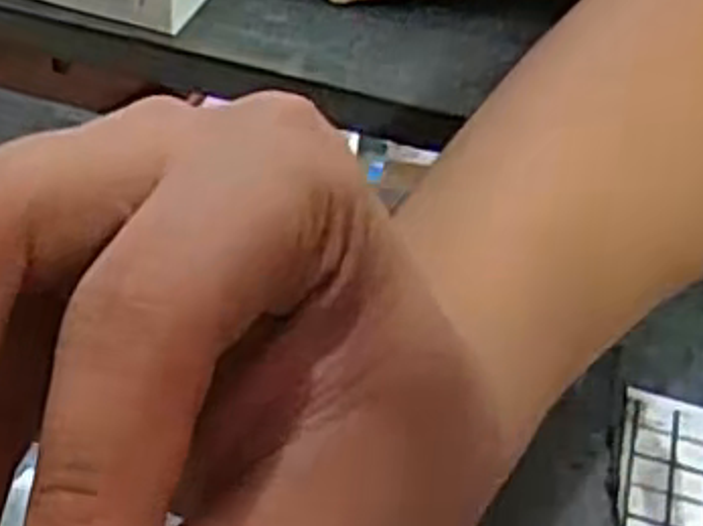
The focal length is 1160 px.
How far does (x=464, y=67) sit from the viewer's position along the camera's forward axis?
0.44 m

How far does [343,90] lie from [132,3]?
87 mm

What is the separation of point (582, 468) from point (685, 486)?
0.02m

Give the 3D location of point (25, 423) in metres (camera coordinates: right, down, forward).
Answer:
(-0.050, 0.025, 0.176)

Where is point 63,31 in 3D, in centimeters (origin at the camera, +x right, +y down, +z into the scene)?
(-11.0, -8.8, 43.5)

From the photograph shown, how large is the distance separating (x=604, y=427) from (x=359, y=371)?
14.5 centimetres

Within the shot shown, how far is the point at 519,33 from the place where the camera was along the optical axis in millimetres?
450

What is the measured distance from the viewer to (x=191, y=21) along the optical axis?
432 millimetres

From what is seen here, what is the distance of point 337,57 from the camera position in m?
0.43

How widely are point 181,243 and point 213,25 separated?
0.31 meters

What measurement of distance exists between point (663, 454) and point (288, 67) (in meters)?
0.20

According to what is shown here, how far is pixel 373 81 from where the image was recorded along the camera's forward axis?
425 mm

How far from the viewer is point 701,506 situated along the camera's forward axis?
0.29m

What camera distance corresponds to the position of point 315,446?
0.17 metres

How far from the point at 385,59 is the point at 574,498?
0.21 m

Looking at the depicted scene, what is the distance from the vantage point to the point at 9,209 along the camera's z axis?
147 mm

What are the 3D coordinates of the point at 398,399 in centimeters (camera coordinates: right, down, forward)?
(0.7, 2.1, 18.2)

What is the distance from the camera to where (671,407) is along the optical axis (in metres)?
0.31
